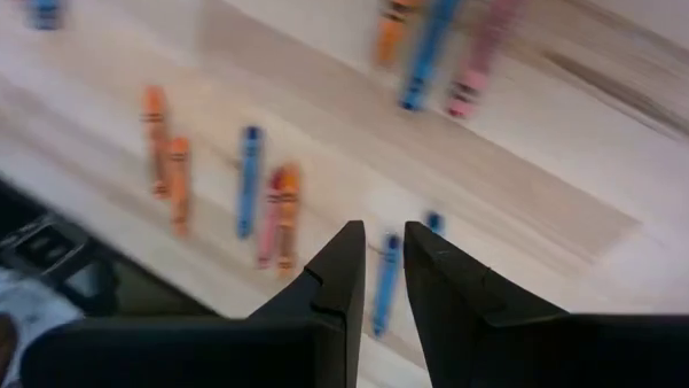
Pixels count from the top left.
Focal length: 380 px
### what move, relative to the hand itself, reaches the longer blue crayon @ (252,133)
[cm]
Left by 6.8 cm / up by 0.6 cm / forward by 10.5 cm

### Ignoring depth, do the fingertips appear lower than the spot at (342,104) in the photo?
Yes

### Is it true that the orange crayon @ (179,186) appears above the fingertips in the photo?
Yes

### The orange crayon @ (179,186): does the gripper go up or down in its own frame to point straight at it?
Down

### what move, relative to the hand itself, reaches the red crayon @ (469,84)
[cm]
Right by 3.3 cm / up by 3.9 cm / forward by 5.2 cm

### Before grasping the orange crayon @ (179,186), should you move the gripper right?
No

